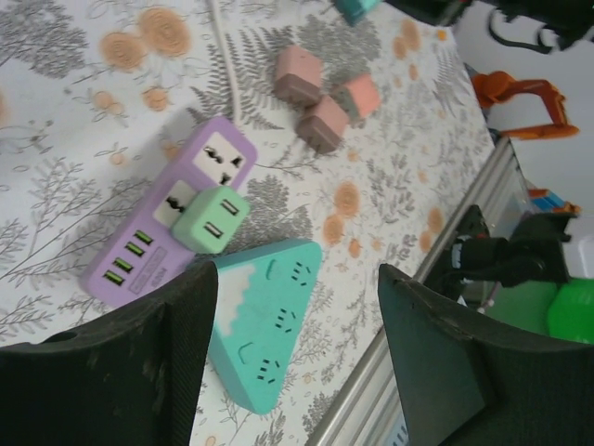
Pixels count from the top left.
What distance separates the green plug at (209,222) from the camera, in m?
0.222 m
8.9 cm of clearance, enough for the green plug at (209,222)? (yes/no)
yes
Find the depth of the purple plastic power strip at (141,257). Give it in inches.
9.4 in
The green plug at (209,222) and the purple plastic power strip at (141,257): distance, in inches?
2.3 in
